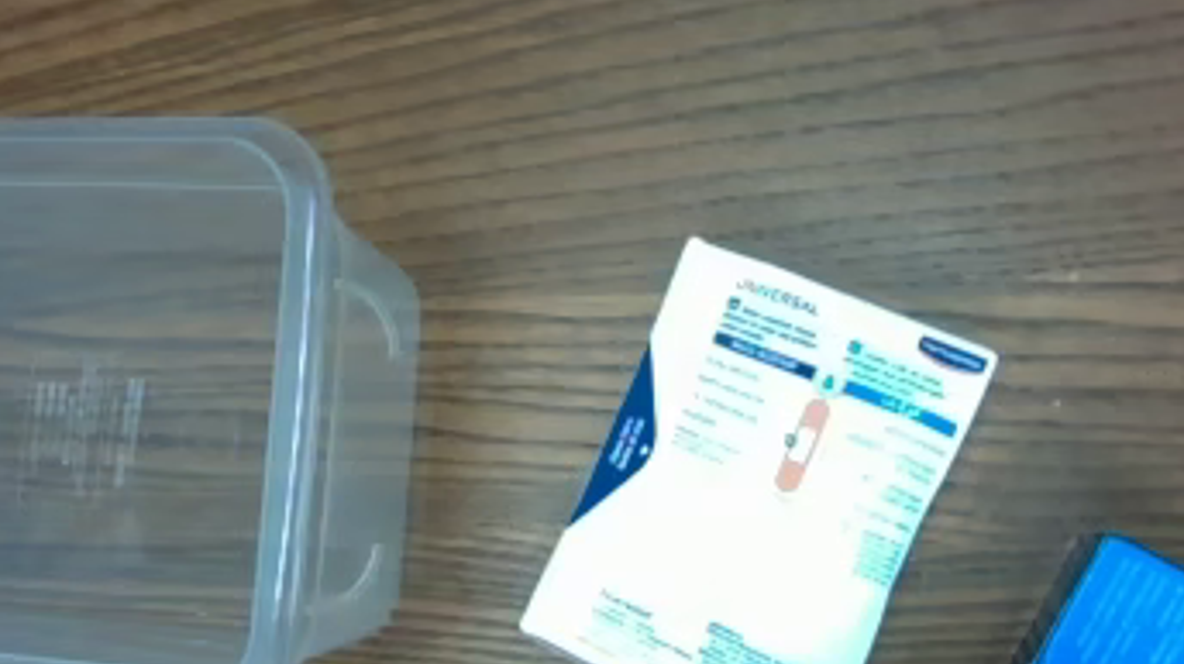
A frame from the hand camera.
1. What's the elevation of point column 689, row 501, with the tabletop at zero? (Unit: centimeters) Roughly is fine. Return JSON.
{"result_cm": 4}
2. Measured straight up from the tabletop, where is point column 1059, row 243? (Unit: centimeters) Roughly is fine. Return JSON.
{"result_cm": 0}
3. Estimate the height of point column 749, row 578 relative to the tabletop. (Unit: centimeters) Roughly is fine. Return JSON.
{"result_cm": 4}
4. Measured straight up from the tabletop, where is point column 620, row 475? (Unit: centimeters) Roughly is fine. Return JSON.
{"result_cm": 4}
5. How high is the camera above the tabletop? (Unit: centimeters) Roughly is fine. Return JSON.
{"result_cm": 31}
